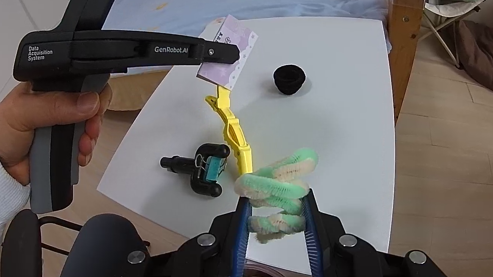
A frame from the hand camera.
Range to the card near (225, 74), in cm? Roughly is fine. Reply in plain English.
Answer: I'd estimate 20 cm.
Given the teal binder clip near (213, 170) and the coiled green-and-cream fuzzy pipe cleaner near (279, 182), return the one closer to the camera. Reply in plain English.
Answer: The coiled green-and-cream fuzzy pipe cleaner sits closer.
Edge to edge, how wide is the black hair scrunchie near (289, 78), in cm? Roughly is fine. Reply in plain English.
Answer: Approximately 4 cm.
